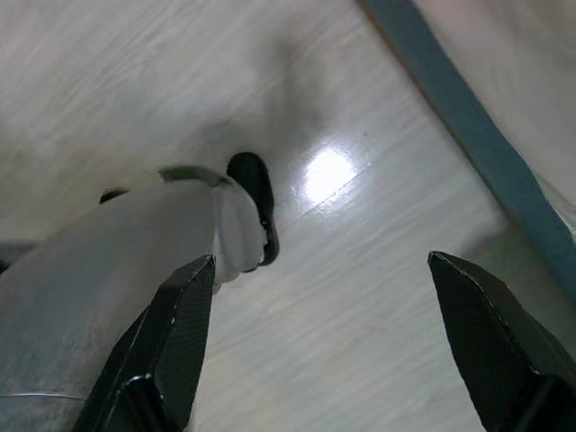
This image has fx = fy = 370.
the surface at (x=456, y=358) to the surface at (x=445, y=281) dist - 20 mm
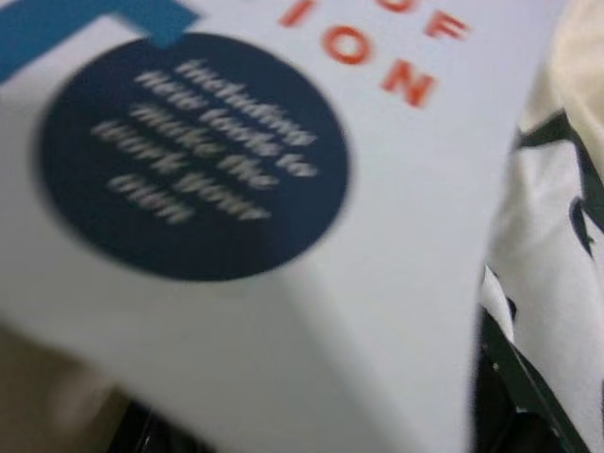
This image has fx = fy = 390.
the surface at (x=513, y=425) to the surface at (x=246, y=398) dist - 50 mm
